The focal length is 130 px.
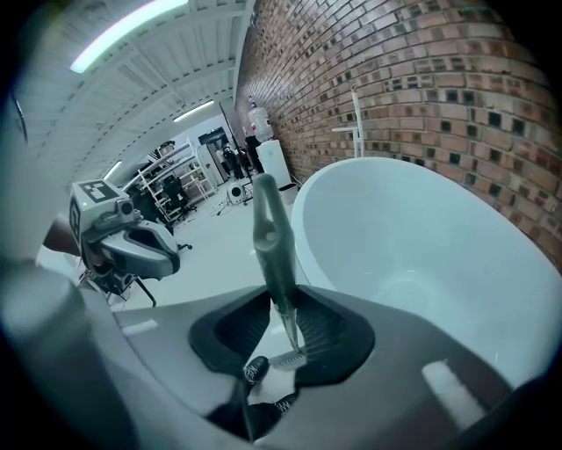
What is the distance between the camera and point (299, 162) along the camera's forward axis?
1610mm

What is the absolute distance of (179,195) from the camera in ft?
9.508

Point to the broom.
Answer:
(271, 259)

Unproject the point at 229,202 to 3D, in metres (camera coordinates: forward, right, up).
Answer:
(2.756, -1.199, 0.406)

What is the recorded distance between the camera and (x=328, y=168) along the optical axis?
1.593 feet

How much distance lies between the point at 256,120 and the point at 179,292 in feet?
7.152

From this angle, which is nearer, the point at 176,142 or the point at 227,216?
the point at 227,216

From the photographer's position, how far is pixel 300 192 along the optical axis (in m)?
0.410

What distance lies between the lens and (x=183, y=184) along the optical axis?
137.06 inches

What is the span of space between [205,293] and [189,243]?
126.4 centimetres

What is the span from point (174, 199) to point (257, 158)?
99.63 inches

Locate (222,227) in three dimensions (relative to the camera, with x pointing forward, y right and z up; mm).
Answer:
(1935, -957, -94)

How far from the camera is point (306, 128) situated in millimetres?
1111

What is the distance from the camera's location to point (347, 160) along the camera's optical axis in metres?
0.511

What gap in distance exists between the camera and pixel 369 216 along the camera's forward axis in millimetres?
489

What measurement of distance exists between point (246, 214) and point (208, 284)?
1197mm

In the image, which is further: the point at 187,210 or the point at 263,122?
the point at 187,210

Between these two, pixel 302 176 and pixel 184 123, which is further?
pixel 184 123
